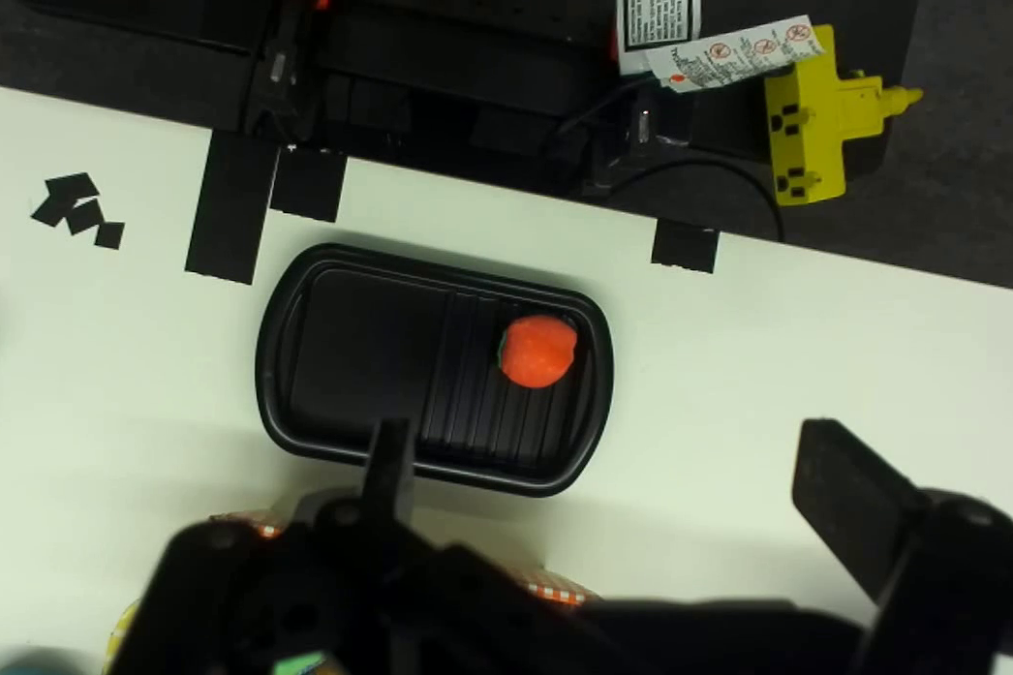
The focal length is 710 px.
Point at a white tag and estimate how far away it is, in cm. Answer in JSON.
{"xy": [703, 64], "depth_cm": 43.0}
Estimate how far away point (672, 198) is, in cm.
124.3
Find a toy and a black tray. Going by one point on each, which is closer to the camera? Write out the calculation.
Toy: at (539, 337), depth ≈ 48.7 cm
Black tray: at (384, 322), depth ≈ 53.6 cm
Depths: 48.7 < 53.6
Closer: toy
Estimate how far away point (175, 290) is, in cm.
53.3
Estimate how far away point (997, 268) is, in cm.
129.7
